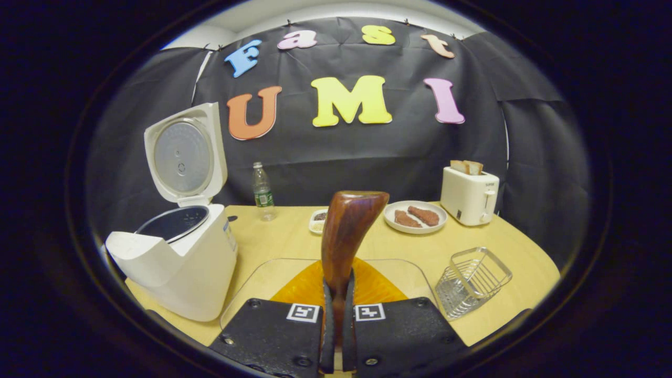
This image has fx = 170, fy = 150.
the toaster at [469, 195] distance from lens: 0.38 metres.
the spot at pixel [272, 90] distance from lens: 0.62 metres.
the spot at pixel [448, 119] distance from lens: 0.62 metres.
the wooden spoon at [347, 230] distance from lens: 0.08 metres.
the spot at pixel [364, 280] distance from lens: 0.10 metres.
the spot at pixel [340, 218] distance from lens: 0.08 metres.
